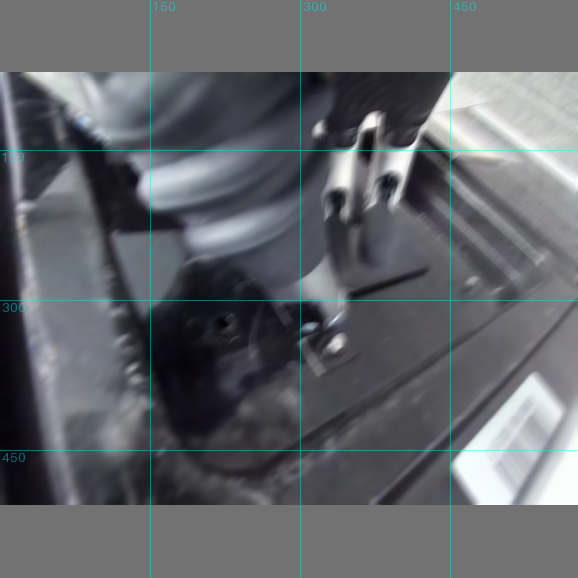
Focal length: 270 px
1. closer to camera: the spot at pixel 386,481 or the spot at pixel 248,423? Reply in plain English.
The spot at pixel 386,481, it seems.
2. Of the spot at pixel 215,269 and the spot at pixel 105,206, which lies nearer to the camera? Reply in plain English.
It's the spot at pixel 105,206.
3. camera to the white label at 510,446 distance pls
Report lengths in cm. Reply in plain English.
Somewhere near 8.3 centimeters.
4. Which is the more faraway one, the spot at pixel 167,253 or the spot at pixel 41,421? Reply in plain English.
the spot at pixel 167,253
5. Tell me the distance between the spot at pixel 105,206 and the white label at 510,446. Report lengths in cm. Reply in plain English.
I'd say 13.5 centimeters.
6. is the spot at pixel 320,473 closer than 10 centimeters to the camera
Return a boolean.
true
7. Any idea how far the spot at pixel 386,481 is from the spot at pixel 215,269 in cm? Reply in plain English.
~8.1 centimeters
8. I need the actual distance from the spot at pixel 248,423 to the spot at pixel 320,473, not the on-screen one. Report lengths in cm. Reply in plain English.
It comes to 4.2 centimeters.
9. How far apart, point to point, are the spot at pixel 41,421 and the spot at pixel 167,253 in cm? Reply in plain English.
My estimate is 7.1 centimeters.
